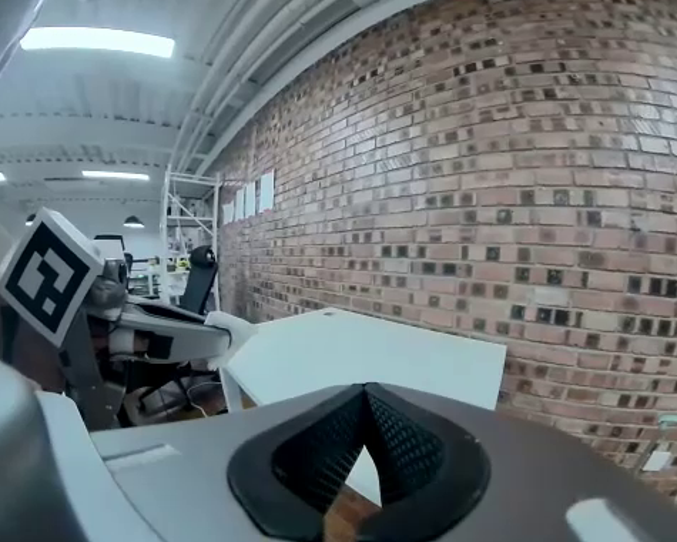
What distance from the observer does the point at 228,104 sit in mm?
2024

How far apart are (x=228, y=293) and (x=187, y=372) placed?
100.5 cm

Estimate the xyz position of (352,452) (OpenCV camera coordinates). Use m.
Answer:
(0.005, 0.092, 0.089)

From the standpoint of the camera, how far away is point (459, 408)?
0.231ft

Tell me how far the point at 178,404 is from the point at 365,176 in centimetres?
185.9

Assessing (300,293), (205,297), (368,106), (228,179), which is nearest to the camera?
(368,106)

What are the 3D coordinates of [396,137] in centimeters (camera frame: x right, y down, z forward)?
(23.2, -56.1, 80.1)

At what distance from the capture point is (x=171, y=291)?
2.139 meters

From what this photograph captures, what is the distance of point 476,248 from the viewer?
614mm

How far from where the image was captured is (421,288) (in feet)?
2.491

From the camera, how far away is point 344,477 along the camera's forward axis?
8.2 cm

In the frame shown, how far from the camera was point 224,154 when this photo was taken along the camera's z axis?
2419 mm

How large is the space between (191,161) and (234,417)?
15.520 ft

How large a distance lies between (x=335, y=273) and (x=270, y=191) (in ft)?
2.921

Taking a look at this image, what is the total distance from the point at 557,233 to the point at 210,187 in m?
3.263

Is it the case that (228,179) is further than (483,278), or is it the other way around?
(228,179)

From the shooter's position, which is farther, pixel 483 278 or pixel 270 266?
pixel 270 266

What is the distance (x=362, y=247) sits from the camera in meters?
0.947

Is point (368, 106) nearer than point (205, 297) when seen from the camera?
Yes

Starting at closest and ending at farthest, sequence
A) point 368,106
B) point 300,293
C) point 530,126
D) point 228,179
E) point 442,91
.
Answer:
point 530,126 < point 442,91 < point 368,106 < point 300,293 < point 228,179

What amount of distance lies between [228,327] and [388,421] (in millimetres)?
177

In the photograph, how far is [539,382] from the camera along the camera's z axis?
0.459 metres

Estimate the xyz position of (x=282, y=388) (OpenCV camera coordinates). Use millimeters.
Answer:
(-120, 242, 411)
